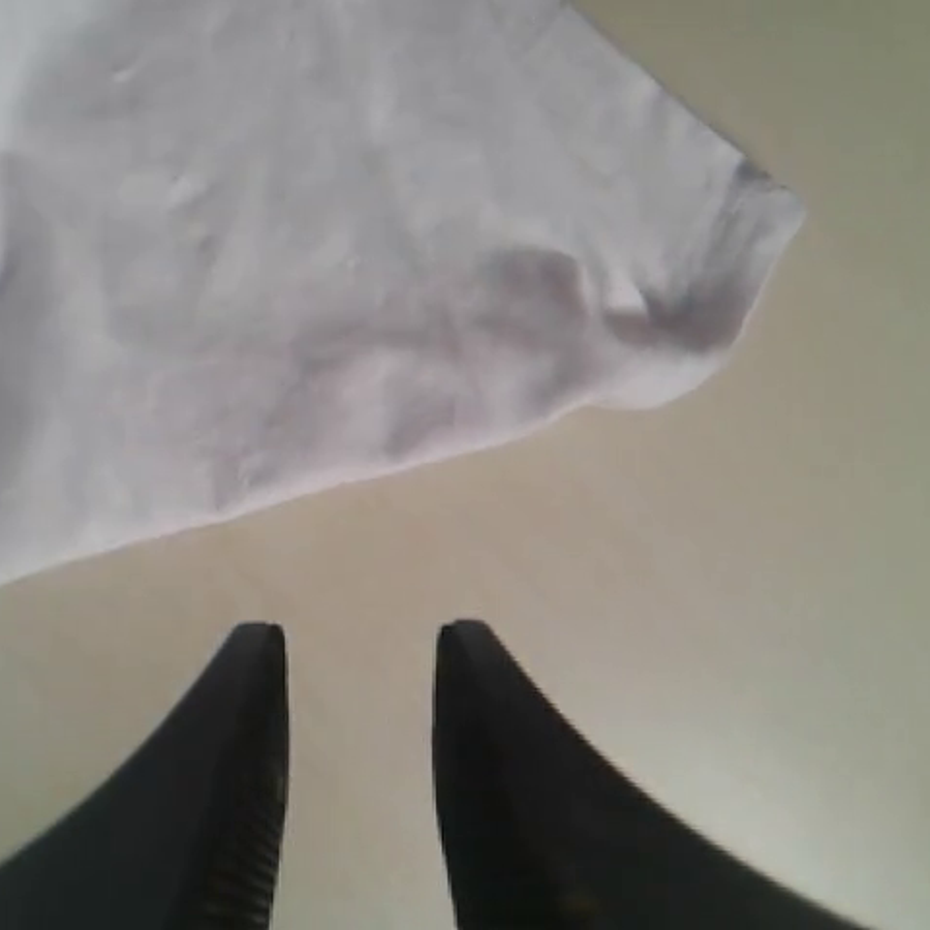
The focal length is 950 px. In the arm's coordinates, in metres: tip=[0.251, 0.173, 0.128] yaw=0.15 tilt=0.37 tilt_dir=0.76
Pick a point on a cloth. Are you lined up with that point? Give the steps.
Cloth: pixel (107, 272)
Where the gripper would land: (188, 477)
Gap right in the picture: about -0.020 m
Gap up in the picture: about 0.054 m
Picture right, in the arm's axes = (cos(yaw), sin(yaw)) = (cos(0.15), sin(0.15)) = (0.989, 0.149)
Picture up, in the arm's axes = (-sin(yaw), cos(yaw)) = (-0.149, 0.989)
Move = gap right * picture right + gap up * picture up = -0.020 * (0.989, 0.149) + 0.054 * (-0.149, 0.989) = (-0.028, 0.050) m
Goal = tip + move = (0.251, 0.173) + (-0.028, 0.050) = (0.223, 0.223) m
Distance to move = sqrt((-0.028)^2 + 0.050^2) = 0.057 m
Lined up (within 0.02 m)? 0.057 >= 0.02, so no
